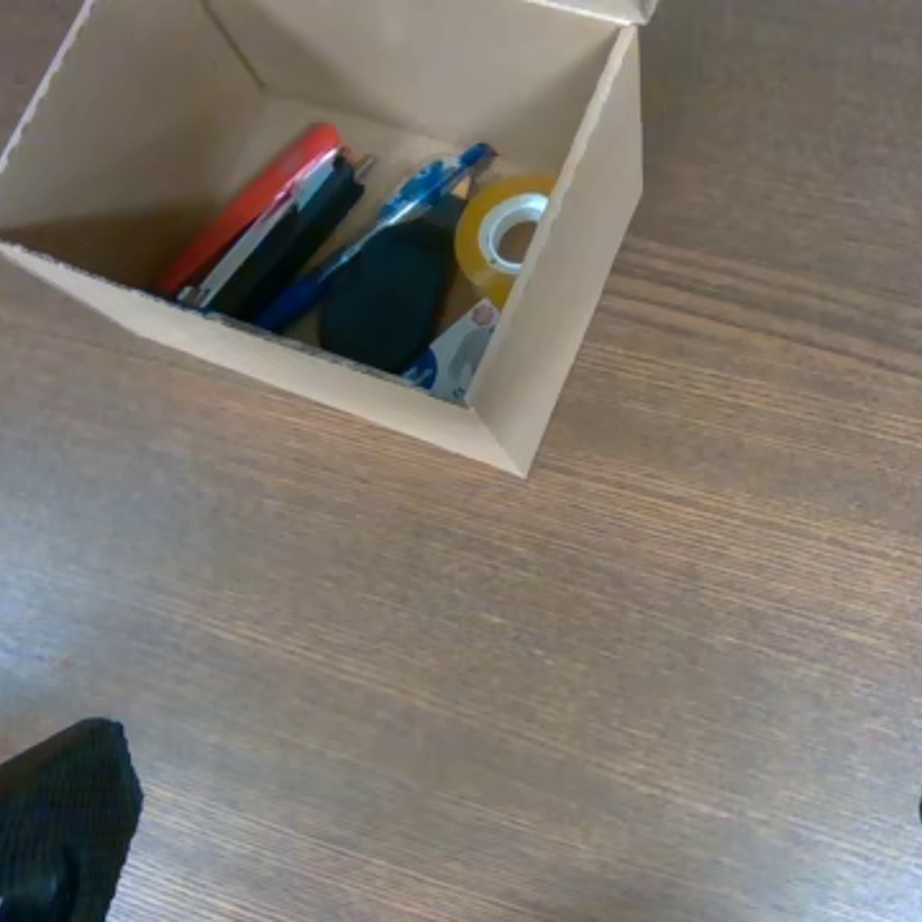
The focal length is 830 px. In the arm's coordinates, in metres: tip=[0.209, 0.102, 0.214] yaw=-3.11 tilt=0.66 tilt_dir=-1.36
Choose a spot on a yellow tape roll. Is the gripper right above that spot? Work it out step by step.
Yellow tape roll: pixel (508, 206)
Spot straight below the gripper: (617, 683)
Gap right in the image: about -0.041 m
Gap up in the image: about 0.189 m
Image right, in the arm's axes = (cos(yaw), sin(yaw)) = (cos(-3.11), sin(-3.11)) = (-1.000, -0.032)
Image up, in the arm's axes = (-sin(yaw), cos(yaw)) = (0.032, -1.000)
Move = gap right * image right + gap up * image up = -0.041 * (-1.000, -0.032) + 0.189 * (0.032, -1.000) = (0.047, -0.188) m
New position = tip + move = (0.209, 0.102) + (0.047, -0.188) = (0.256, -0.086) m
Distance to move = sqrt(0.047^2 + (-0.188)^2) = 0.194 m
Lined up (within 0.02 m)? 0.194 >= 0.02, so no
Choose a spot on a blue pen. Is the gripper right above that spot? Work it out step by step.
Blue pen: pixel (441, 177)
Spot straight below the gripper: (617, 683)
Gap right in the image: about -0.070 m
Gap up in the image: about 0.208 m
Image right, in the arm's axes = (cos(yaw), sin(yaw)) = (cos(-3.11), sin(-3.11)) = (-1.000, -0.032)
Image up, in the arm's axes = (-sin(yaw), cos(yaw)) = (0.032, -1.000)
Move = gap right * image right + gap up * image up = -0.070 * (-1.000, -0.032) + 0.208 * (0.032, -1.000) = (0.077, -0.206) m
New position = tip + move = (0.209, 0.102) + (0.077, -0.206) = (0.286, -0.104) m
Distance to move = sqrt(0.077^2 + (-0.206)^2) = 0.220 m
Lined up (within 0.02 m)? 0.220 >= 0.02, so no
